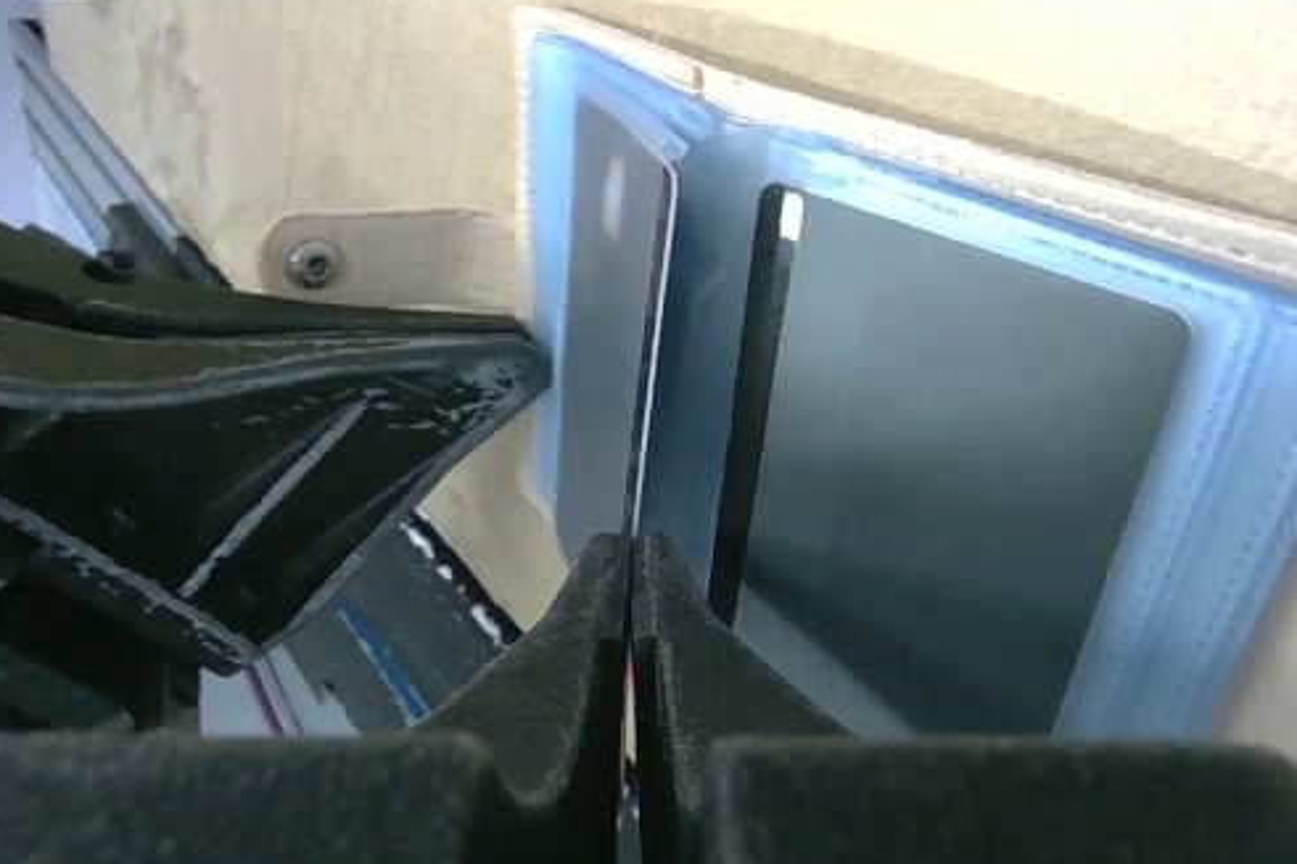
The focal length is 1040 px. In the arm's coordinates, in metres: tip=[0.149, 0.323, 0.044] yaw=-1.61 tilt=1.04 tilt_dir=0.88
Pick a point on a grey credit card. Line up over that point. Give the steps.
Grey credit card: at (952, 405)
Where the gripper would land: (762, 512)
Error right in the picture ≈ 0.033 m
Error up in the picture ≈ 0.026 m
Picture right, in the arm's axes = (cos(yaw), sin(yaw)) = (cos(-1.61), sin(-1.61)) = (-0.039, -0.999)
Picture up, in the arm's axes = (-sin(yaw), cos(yaw)) = (0.999, -0.039)
Move = error right × picture right + error up × picture up = 0.033 × (-0.039, -0.999) + 0.026 × (0.999, -0.039) = (0.025, -0.034) m
Target = tip + move = (0.149, 0.323) + (0.025, -0.034) = (0.174, 0.289) m
Distance to move = √(0.025² + (-0.034)²) = 0.042 m
Already lined up (within 0.02 m)? 0.042 ≥ 0.02, so no
